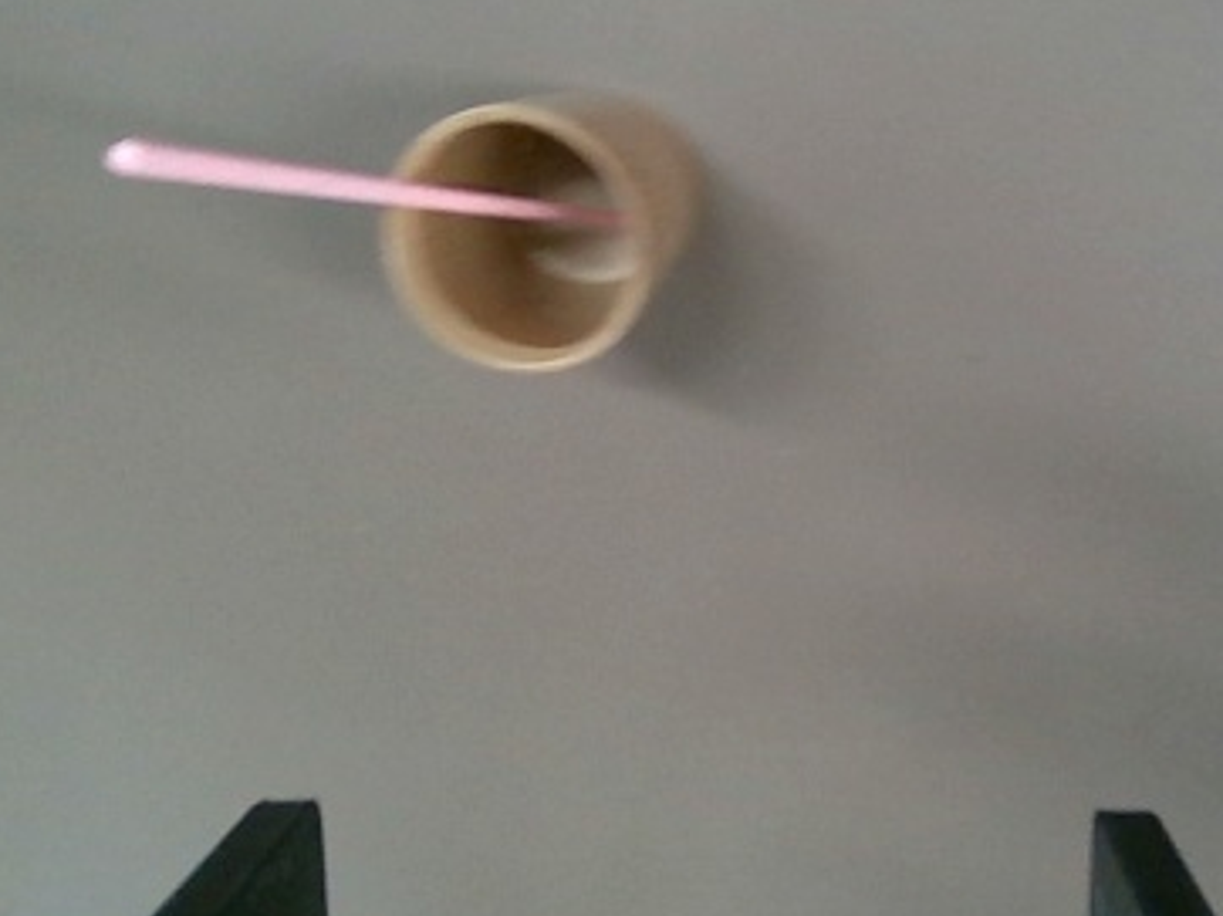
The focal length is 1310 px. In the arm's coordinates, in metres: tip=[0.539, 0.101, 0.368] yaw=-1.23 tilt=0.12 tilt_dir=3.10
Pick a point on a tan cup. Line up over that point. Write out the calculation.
Tan cup: at (515, 292)
Going straight down, the gripper lands at: (810, 305)
Offset right in the image ~ -0.103 m
Offset up in the image ~ 0.015 m
Image right, in the arm's axes = (cos(yaw), sin(yaw)) = (cos(-1.23), sin(-1.23)) = (0.334, -0.942)
Image up, in the arm's axes = (-sin(yaw), cos(yaw)) = (0.942, 0.334)
Move = offset right * image right + offset up * image up = -0.103 * (0.334, -0.942) + 0.015 * (0.942, 0.334) = (-0.020, 0.102) m
New position = tip + move = (0.539, 0.101) + (-0.020, 0.102) = (0.519, 0.203) m
Distance to move = sqrt((-0.020)**2 + 0.102**2) = 0.104 m
Lined up before the move (within 0.02 m)? 0.104 >= 0.02, so no
